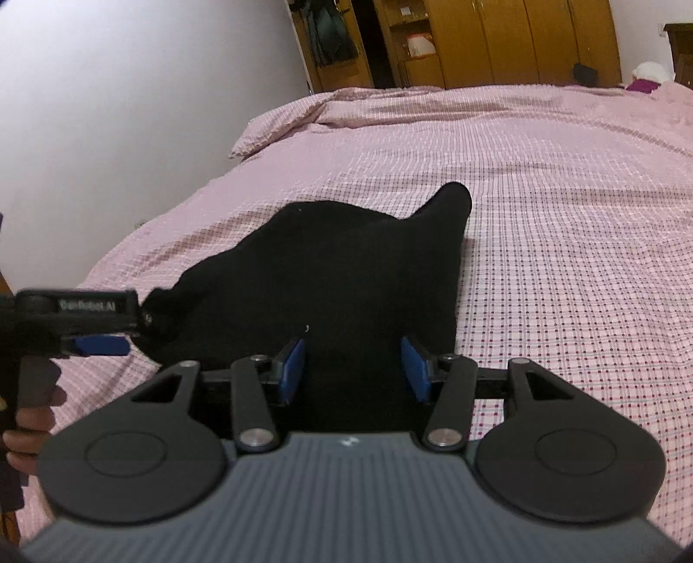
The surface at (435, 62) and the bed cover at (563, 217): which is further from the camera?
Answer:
the surface at (435, 62)
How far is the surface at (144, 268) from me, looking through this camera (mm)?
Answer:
428 millimetres
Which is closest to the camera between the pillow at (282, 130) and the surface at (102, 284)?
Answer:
the surface at (102, 284)
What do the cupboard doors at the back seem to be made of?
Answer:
Wood
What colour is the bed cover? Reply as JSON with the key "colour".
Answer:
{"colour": "pink and white"}
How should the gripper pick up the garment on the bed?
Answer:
Pinch a fold of fabric and lift gently
